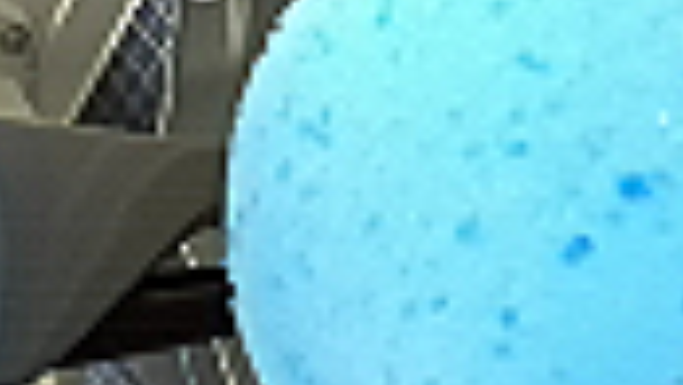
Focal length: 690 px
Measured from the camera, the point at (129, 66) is 1168 millimeters away.
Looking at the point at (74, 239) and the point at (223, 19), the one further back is the point at (223, 19).
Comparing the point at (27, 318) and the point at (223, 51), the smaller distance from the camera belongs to the point at (27, 318).
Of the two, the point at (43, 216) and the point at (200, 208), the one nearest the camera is the point at (43, 216).
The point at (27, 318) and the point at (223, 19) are 509 millimeters apart.
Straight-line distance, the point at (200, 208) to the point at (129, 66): 984 millimeters.
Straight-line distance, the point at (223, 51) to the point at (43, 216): 484 millimeters.
